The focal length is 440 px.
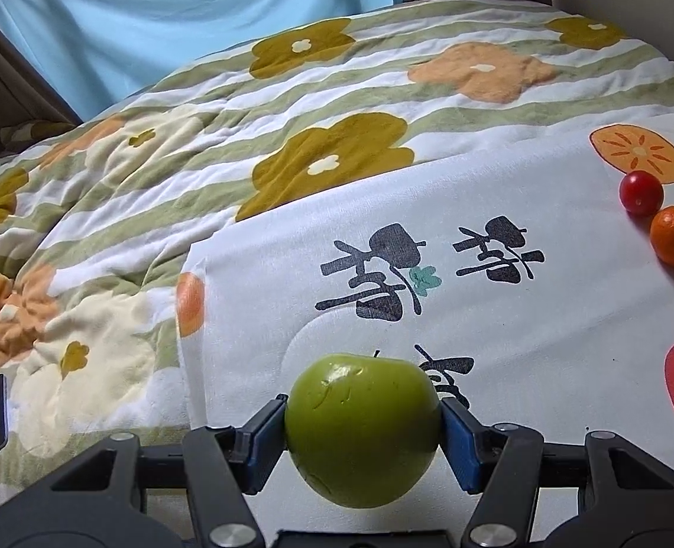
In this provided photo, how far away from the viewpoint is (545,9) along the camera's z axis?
0.999 meters

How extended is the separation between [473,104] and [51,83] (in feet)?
4.470

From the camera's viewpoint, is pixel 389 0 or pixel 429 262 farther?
pixel 389 0

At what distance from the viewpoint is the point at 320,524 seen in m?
0.165

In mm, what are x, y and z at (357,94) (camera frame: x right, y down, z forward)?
(35, -327, 757)

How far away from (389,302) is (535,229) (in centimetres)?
10.2

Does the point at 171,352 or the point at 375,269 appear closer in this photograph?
the point at 375,269

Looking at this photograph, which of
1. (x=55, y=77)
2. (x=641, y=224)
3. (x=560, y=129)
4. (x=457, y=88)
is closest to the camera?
(x=641, y=224)

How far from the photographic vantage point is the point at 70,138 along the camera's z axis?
0.963 metres

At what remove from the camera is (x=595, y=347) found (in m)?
0.190

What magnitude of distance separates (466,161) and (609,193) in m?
0.105

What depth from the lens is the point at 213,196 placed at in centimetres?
67.2

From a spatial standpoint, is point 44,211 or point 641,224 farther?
point 44,211

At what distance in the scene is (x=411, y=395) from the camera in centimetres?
12.4

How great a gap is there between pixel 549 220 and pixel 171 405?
38.6 centimetres

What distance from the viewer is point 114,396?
0.449m

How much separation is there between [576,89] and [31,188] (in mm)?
1150

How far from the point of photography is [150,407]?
0.427m

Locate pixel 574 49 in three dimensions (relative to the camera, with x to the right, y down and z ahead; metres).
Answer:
(0.516, -0.514, 0.789)

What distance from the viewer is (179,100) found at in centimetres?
95.4

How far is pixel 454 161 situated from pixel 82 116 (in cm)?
148.9

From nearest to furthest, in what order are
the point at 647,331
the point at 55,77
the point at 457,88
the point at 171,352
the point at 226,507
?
1. the point at 226,507
2. the point at 647,331
3. the point at 171,352
4. the point at 457,88
5. the point at 55,77

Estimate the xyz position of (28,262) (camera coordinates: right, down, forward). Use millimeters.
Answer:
(-600, -34, 705)
